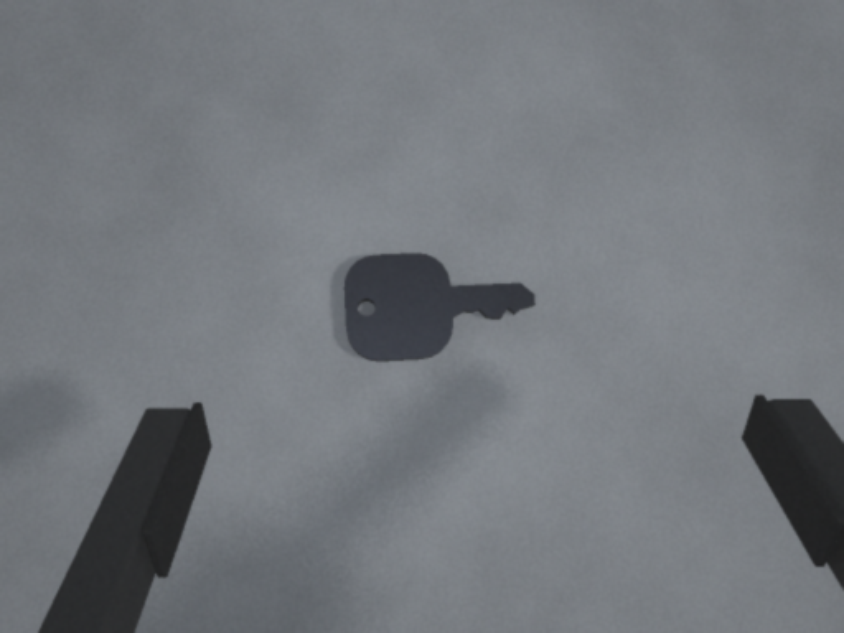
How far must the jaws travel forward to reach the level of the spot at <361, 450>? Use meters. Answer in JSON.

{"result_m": 0.028}

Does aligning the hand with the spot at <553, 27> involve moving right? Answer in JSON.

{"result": true}

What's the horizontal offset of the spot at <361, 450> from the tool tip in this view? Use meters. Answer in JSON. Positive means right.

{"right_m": -0.022}

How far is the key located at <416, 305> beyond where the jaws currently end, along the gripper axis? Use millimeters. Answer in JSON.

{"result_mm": 47}

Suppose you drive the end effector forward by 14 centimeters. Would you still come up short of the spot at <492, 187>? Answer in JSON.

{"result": false}

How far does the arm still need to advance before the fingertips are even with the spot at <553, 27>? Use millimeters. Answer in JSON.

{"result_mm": 101}

